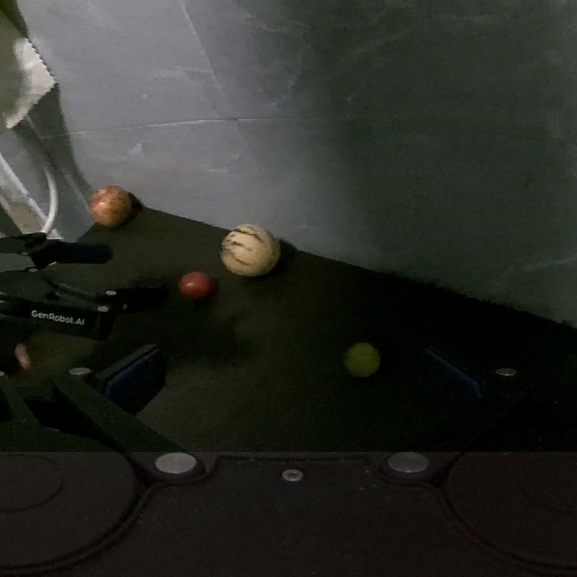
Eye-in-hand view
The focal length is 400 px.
If both were the same real size, which would look smaller in the photo: the white looped hose at (53, 201) or the green fruit at (361, 358)?
1) the white looped hose
2) the green fruit
1) the white looped hose
To push the apple-like fruit at (109, 205) off the nearer of the photo's left and right edges, which side of it do I poke, left or right?
1) left
2) right
2) right
Moving at the same steady speed straight from the camera, which could the gripper reach last, the red fruit at (194, 284) or the white looped hose at (53, 201)?
1) the white looped hose
2) the red fruit
1) the white looped hose
Suppose you skip the apple-like fruit at (109, 205) except when it is farther from the camera than the green fruit at (361, 358). Do you skip the apple-like fruit at (109, 205)?
1) no
2) yes
1) no
If a robot wrongly reported which side of the green fruit at (361, 358) the white looped hose at (53, 201) is on, what did it report, right or left?
1) right
2) left
1) right
To swap the places of the apple-like fruit at (109, 205) and the green fruit at (361, 358), which way in the image must the green fruit at (361, 358) move, right or left?
1) left
2) right
1) left
